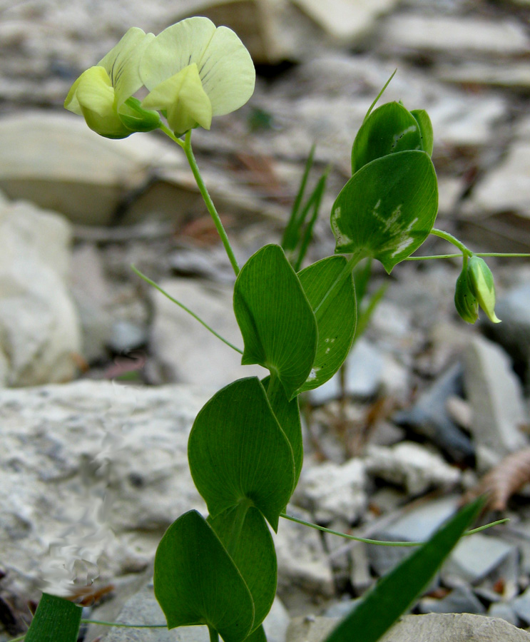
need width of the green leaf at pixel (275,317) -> 9 mm
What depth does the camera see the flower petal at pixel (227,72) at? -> 106 mm
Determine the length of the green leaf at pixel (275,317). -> 19 mm
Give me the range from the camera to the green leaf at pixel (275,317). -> 109 mm
